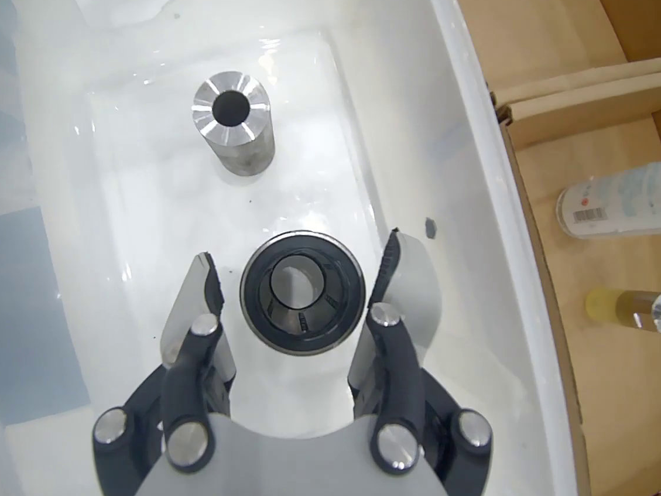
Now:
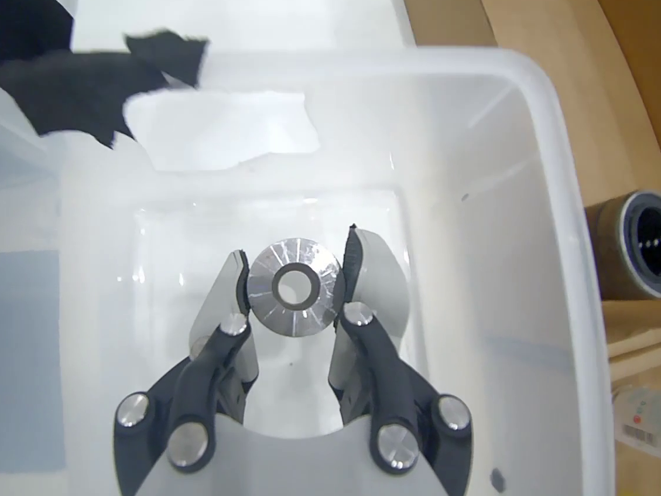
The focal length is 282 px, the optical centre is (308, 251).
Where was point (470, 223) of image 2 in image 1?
[373, 11]
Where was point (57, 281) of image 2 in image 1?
[28, 164]
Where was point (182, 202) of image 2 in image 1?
[126, 75]
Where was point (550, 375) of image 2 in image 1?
[440, 86]
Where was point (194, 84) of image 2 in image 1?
out of view
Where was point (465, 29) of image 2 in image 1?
out of view
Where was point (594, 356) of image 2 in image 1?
[462, 40]
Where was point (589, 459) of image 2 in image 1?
[479, 131]
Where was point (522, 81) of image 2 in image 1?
out of view
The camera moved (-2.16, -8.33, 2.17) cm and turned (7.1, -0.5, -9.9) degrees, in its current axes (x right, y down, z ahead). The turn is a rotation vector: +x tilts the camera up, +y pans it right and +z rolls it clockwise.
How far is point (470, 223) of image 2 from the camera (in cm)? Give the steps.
In image 1: (373, 11)
Lens distortion: too large to triangulate
Depth by eye: about 12.7 cm
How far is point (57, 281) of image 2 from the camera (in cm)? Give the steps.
In image 1: (28, 164)
Lens distortion: too large to triangulate
Depth by eye: about 15.9 cm
